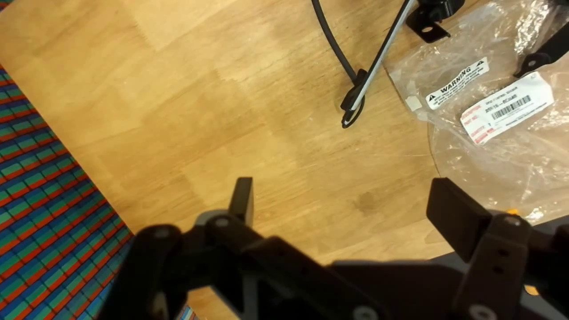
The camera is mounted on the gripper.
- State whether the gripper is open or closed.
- The gripper is open.
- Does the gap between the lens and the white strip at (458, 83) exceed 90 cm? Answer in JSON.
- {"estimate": false}
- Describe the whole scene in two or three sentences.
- A light wooden surface fills most of the view, with a black cable or strap-like item at the top and a clear plastic bag with white labels on the right. A colourful pattern of red, green and blue blocks runs along the left edge. Dark gripper fingers reach in from the bottom.
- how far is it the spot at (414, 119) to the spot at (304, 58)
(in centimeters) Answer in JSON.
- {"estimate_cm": 16.4}
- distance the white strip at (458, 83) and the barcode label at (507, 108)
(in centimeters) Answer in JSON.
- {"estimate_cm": 6.8}
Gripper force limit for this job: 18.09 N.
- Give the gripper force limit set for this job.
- 18.09 N
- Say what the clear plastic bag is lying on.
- The clear plastic bag is lying on the wooden surface.
